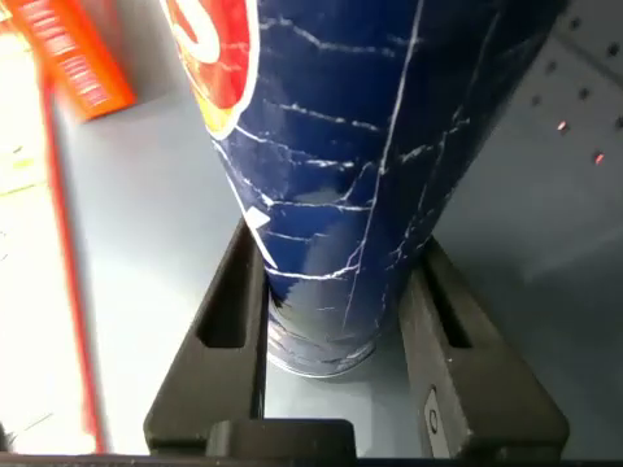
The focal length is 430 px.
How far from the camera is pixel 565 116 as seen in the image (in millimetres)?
254

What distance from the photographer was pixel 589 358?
199mm

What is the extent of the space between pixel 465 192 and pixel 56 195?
27.4 centimetres

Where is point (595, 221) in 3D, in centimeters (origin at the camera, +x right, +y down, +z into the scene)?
(15.4, -0.7, 23.3)

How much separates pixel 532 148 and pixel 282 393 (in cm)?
20.8

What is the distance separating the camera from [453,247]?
0.238 meters

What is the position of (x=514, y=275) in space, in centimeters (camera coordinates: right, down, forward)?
(10.6, 2.2, 22.4)

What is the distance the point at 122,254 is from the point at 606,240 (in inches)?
10.97

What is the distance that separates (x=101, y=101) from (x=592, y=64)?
0.317 m

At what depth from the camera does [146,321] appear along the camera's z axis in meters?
0.241

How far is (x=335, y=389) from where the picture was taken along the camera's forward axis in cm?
20.5

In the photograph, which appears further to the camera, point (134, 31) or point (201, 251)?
point (134, 31)

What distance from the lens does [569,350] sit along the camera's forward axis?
0.662 feet

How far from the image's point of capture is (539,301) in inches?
8.48

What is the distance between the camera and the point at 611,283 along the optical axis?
215mm

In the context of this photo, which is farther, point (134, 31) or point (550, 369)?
point (134, 31)

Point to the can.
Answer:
[342, 130]
